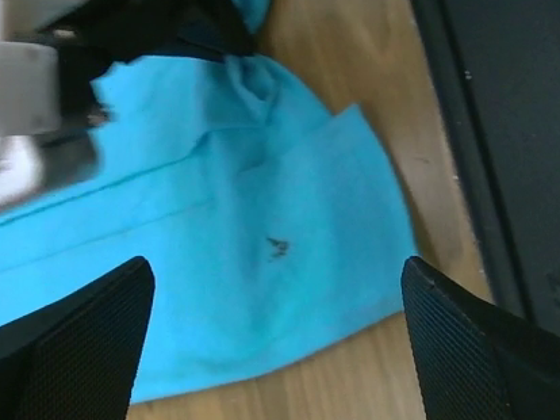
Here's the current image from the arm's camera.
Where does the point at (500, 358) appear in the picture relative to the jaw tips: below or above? Below.
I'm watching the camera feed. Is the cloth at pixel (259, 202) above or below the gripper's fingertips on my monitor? Above.
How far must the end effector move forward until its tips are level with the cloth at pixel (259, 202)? 3.5in.
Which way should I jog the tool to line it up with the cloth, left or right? Left.
